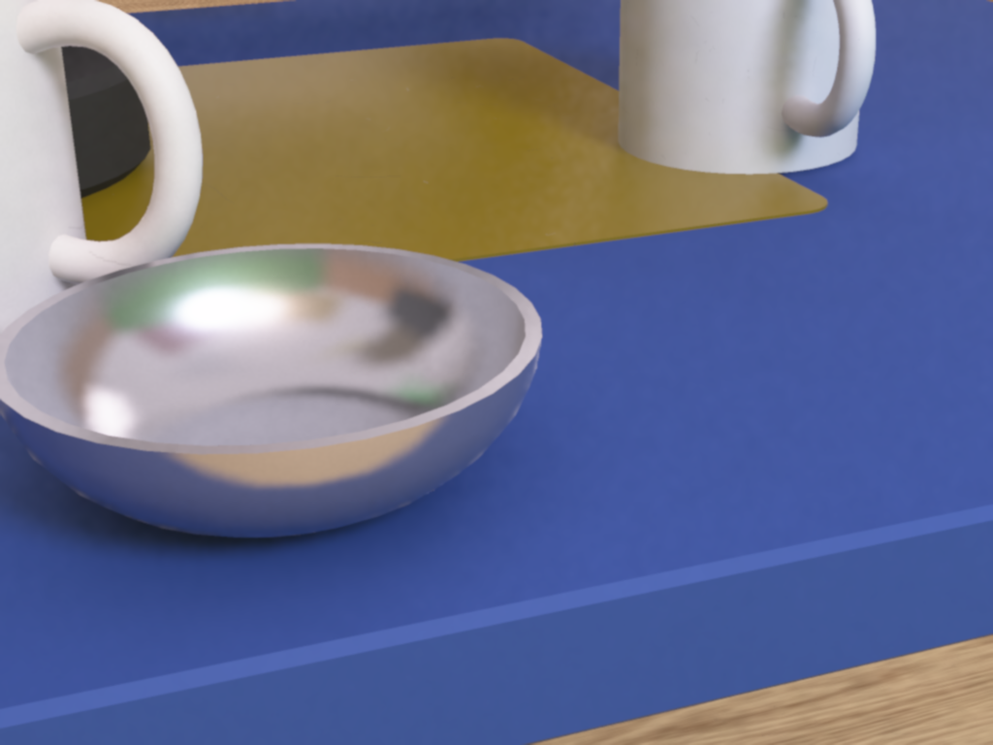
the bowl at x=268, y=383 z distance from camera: 12.6 inches.
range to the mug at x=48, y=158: 13.1 inches.
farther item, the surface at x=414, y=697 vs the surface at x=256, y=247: The surface at x=256, y=247.
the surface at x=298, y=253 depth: 12.9 inches.
